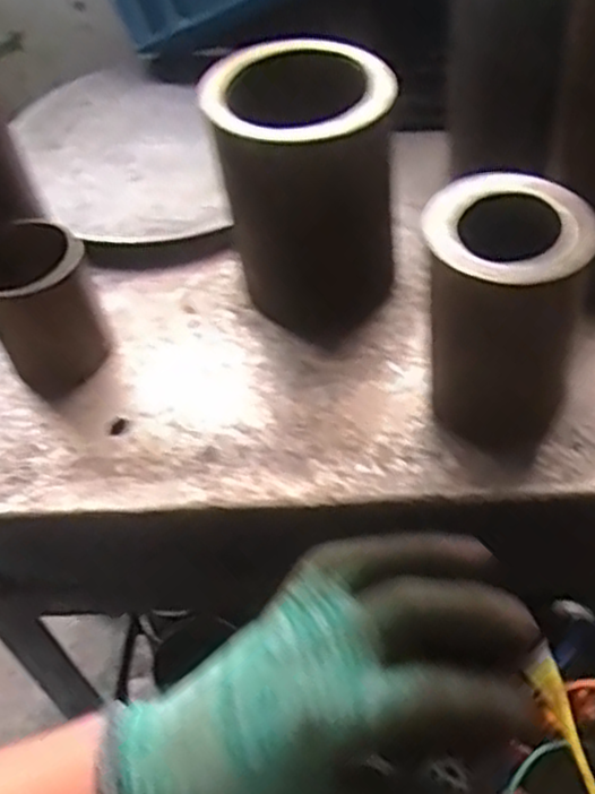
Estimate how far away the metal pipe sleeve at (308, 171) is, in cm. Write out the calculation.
Opposite edges: (308, 38), (308, 340)
Actual span ≈ 20.3 cm
Apparent span = 340 − 38 = 302 px
Focal length ≈ 860 px
Depth = focal length × actual span / apparent span = 860 × 20.3 / 302 = 57.8 cm
